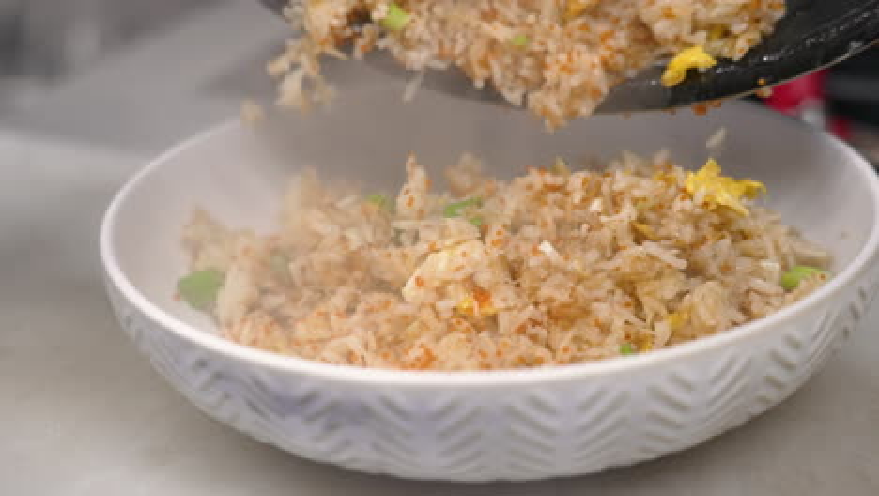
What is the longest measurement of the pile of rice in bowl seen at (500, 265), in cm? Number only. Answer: 17.2
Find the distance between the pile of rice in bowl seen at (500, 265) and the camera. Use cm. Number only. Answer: 34.0
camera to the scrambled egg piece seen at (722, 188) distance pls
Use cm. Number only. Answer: 35.0
